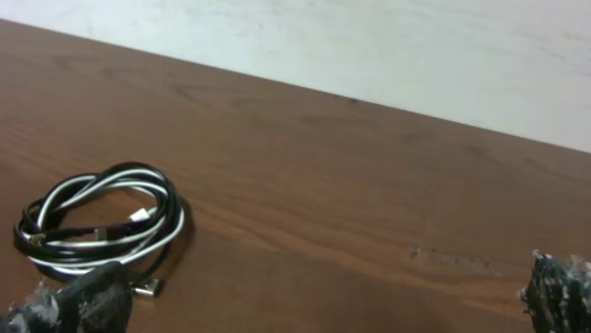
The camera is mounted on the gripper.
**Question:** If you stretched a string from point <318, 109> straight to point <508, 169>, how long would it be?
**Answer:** 26.5 centimeters

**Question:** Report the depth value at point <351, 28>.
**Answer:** 56.7 centimeters

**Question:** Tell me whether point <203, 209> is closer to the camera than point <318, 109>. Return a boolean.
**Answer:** true

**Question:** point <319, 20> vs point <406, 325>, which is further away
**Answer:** point <319, 20>

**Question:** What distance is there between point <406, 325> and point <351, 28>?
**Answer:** 42.2 centimeters

